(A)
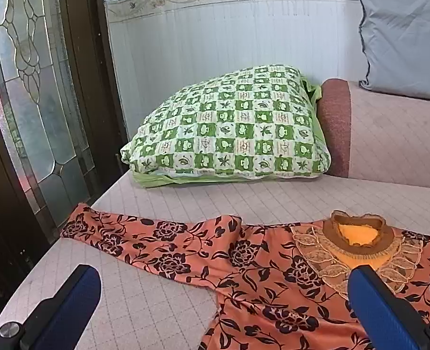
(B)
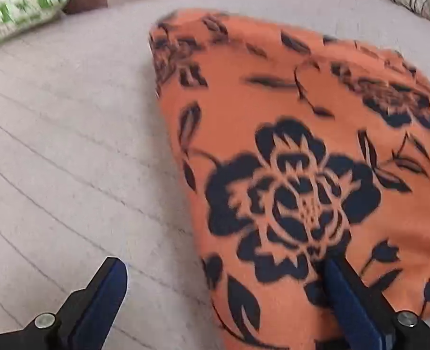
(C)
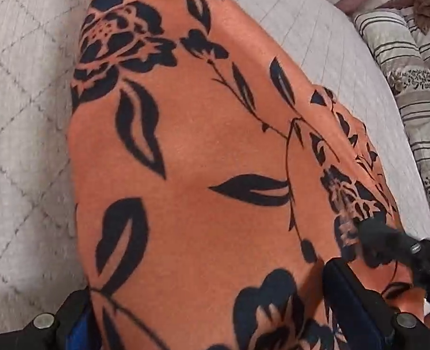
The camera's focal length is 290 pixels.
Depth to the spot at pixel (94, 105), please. Roughly 9.3 cm
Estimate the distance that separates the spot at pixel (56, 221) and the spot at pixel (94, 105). Roughly 6.0 cm
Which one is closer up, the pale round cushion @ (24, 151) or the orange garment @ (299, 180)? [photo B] The orange garment
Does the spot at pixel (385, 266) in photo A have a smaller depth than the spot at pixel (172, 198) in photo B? No
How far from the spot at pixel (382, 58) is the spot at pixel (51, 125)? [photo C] Roughly 78.3 cm
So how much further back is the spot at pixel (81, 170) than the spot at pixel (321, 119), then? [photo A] Roughly 23.8 cm
